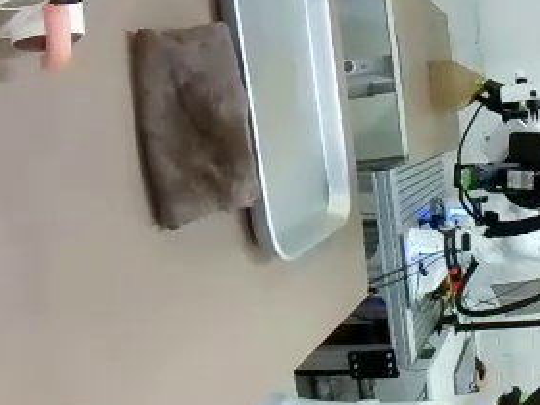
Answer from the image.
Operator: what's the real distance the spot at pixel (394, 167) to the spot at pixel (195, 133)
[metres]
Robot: 1.669 m
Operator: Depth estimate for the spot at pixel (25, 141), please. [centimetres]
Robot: 42.4 cm
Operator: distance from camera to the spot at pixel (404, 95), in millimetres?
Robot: 2136 mm
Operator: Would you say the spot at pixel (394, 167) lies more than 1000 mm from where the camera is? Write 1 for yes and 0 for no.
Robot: 1
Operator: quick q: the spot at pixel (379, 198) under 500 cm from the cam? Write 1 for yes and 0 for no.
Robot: 1
